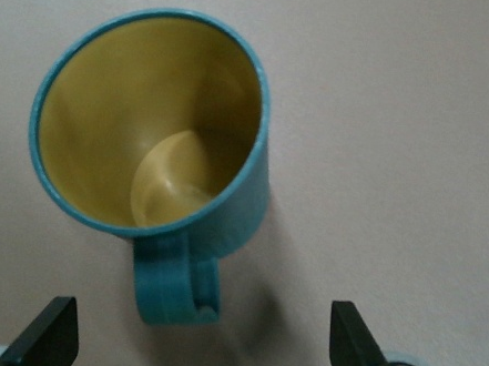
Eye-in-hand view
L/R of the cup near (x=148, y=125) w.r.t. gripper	left
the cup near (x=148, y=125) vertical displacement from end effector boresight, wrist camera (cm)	8 up
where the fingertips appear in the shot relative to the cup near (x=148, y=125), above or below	below
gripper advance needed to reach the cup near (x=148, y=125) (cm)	6
